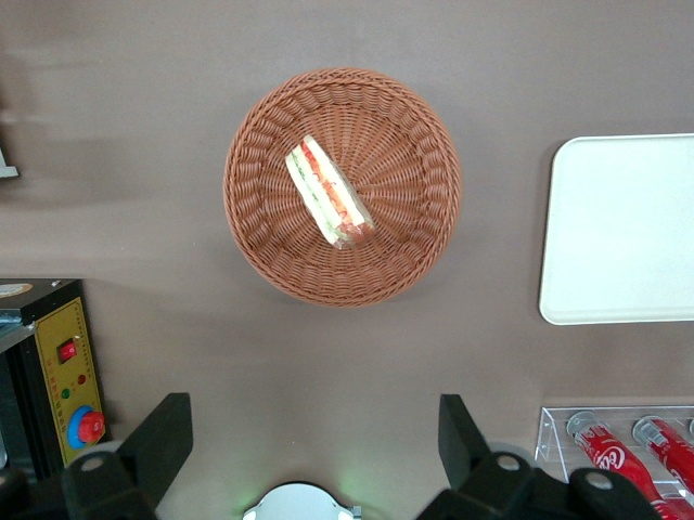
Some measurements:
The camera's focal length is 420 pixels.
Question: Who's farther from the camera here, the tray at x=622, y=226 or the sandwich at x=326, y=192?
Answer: My answer is the tray.

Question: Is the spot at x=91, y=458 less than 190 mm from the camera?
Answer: yes

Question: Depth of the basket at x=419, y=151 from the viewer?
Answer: Approximately 539 mm.

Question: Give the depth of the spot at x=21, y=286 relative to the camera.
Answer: 568 mm, roughly.

